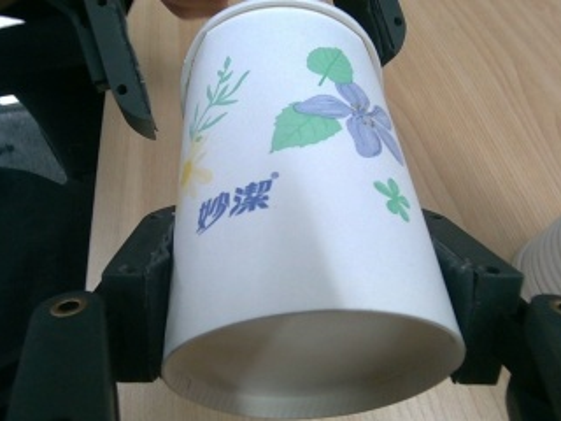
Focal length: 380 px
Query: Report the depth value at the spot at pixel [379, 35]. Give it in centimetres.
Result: 14.0 centimetres
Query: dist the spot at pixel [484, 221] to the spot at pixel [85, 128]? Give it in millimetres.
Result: 404 millimetres
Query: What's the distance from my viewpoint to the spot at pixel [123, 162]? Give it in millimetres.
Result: 267 millimetres
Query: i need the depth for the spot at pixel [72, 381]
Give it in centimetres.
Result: 4.8 centimetres
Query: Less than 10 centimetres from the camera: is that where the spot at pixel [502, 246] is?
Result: no
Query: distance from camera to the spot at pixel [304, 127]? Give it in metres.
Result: 0.072 metres
